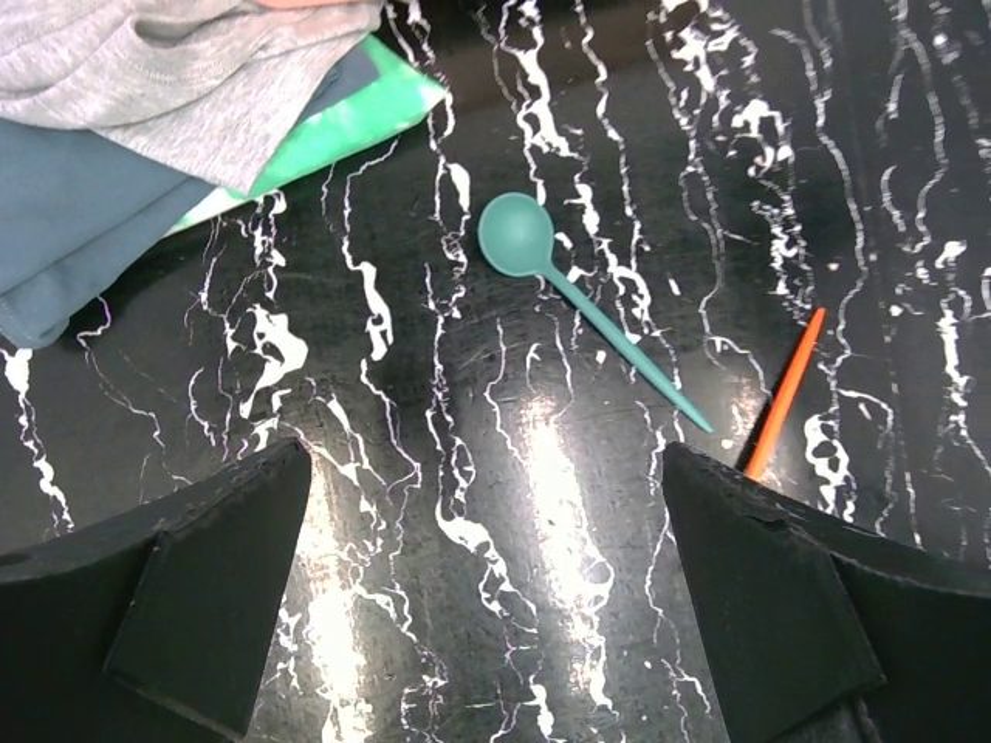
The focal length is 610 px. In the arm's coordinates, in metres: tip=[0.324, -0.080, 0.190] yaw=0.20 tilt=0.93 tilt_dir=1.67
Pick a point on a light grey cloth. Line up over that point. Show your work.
Light grey cloth: pixel (197, 84)
Spot straight below the gripper: (445, 431)
Error right in the image: about -0.115 m
Error up in the image: about 0.152 m
Image right, in the arm's axes = (cos(yaw), sin(yaw)) = (cos(0.20), sin(0.20)) = (0.980, 0.199)
Image up, in the arm's axes = (-sin(yaw), cos(yaw)) = (-0.199, 0.980)
Move = error right * image right + error up * image up = -0.115 * (0.980, 0.199) + 0.152 * (-0.199, 0.980) = (-0.143, 0.126) m
Goal = tip + move = (0.324, -0.080) + (-0.143, 0.126) = (0.181, 0.046) m
Length of the move = sqrt((-0.143)^2 + 0.126^2) = 0.191 m
Lined up before moving (within 0.02 m)? 0.191 >= 0.02, so no
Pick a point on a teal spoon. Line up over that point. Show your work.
Teal spoon: pixel (514, 228)
Spot straight below the gripper: (445, 431)
Error right in the image: about 0.033 m
Error up in the image: about 0.109 m
Image right, in the arm's axes = (cos(yaw), sin(yaw)) = (cos(0.20), sin(0.20)) = (0.980, 0.199)
Image up, in the arm's axes = (-sin(yaw), cos(yaw)) = (-0.199, 0.980)
Move = error right * image right + error up * image up = 0.033 * (0.980, 0.199) + 0.109 * (-0.199, 0.980) = (0.011, 0.113) m
Goal = tip + move = (0.324, -0.080) + (0.011, 0.113) = (0.335, 0.033) m
Length of the move = sqrt(0.011^2 + 0.113^2) = 0.114 m
Lined up before moving (within 0.02 m)? 0.114 >= 0.02, so no
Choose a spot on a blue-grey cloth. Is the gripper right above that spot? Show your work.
Blue-grey cloth: pixel (87, 205)
Spot straight below the gripper: (445, 431)
Error right in the image: about -0.165 m
Error up in the image: about 0.101 m
Image right, in the arm's axes = (cos(yaw), sin(yaw)) = (cos(0.20), sin(0.20)) = (0.980, 0.199)
Image up, in the arm's axes = (-sin(yaw), cos(yaw)) = (-0.199, 0.980)
Move = error right * image right + error up * image up = -0.165 * (0.980, 0.199) + 0.101 * (-0.199, 0.980) = (-0.182, 0.066) m
Goal = tip + move = (0.324, -0.080) + (-0.182, 0.066) = (0.142, -0.014) m
Length of the move = sqrt((-0.182)^2 + 0.066^2) = 0.194 m
Lined up (within 0.02 m)? 0.194 >= 0.02, so no
